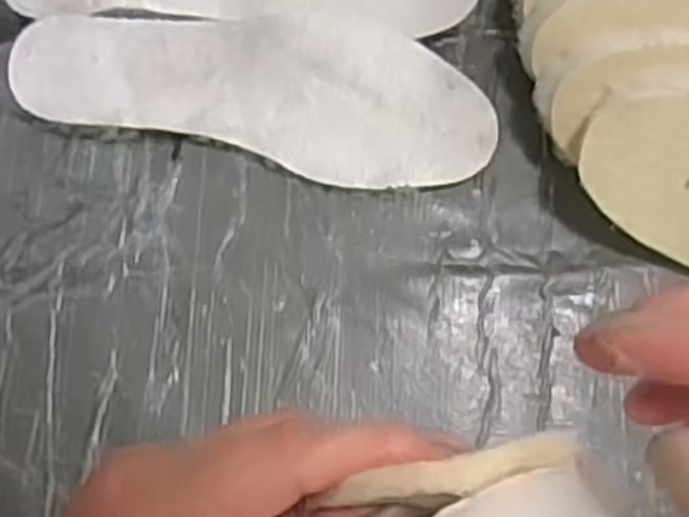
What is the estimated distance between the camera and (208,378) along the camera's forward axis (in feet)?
1.683

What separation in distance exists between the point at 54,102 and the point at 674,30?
34.9 cm

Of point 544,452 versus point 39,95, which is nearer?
point 544,452

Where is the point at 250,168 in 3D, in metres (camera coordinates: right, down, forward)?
(-0.057, -0.053, 0.538)

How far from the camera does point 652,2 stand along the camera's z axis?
1.609 ft

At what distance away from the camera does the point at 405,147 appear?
1.745 ft

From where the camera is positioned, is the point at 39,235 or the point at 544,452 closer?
the point at 544,452

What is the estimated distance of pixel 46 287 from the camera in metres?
0.520

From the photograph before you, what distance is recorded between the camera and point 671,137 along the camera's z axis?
481 millimetres

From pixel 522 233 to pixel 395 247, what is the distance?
7.5cm

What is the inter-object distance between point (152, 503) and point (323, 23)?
39.3 cm

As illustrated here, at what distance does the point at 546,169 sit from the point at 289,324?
0.582 ft

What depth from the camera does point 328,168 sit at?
0.528m

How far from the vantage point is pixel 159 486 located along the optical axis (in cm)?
19.5

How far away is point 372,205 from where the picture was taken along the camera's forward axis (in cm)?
53.5

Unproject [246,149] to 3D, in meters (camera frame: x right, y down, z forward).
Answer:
(-0.059, -0.064, 0.534)

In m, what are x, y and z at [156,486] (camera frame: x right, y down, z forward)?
(-0.041, 0.050, 0.195)

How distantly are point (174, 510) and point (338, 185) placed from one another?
13.81 inches

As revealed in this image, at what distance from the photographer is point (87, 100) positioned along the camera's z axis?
1.755 ft

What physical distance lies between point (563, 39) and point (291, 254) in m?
0.192
